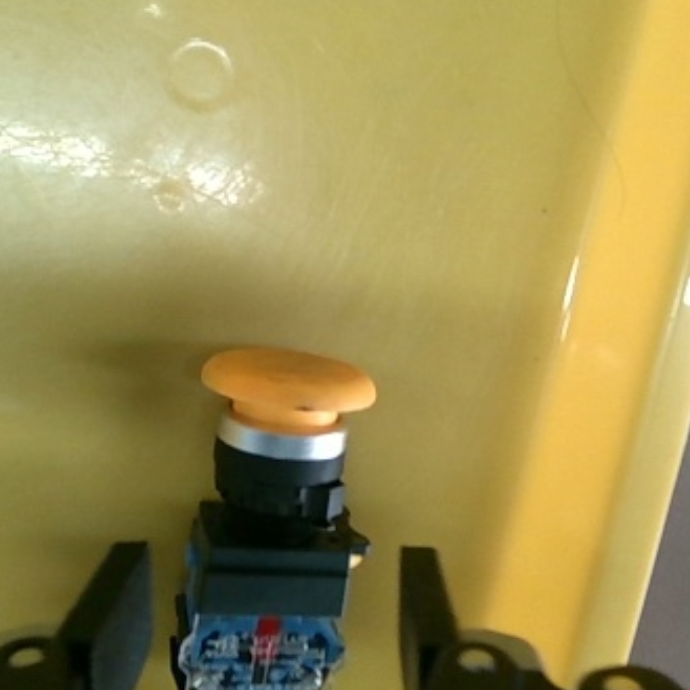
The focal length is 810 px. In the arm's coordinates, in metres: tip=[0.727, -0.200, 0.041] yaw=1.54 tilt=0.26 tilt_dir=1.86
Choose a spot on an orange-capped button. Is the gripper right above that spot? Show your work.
Orange-capped button: at (279, 514)
Where the gripper would land: (269, 574)
Gap right in the picture ≈ 0.003 m
Gap up in the picture ≈ 0.013 m
Picture right, in the arm's axes = (cos(yaw), sin(yaw)) = (cos(1.54), sin(1.54)) = (0.031, 1.000)
Picture up, in the arm's axes = (-sin(yaw), cos(yaw)) = (-1.000, 0.031)
Move = gap right * picture right + gap up * picture up = 0.003 * (0.031, 1.000) + 0.013 * (-1.000, 0.031) = (-0.013, 0.003) m
Target = tip + move = (0.727, -0.200) + (-0.013, 0.003) = (0.714, -0.197) m
Length of the move = sqrt((-0.013)^2 + 0.003^2) = 0.013 m
Lined up (within 0.02 m)? 0.013 < 0.02, so yes
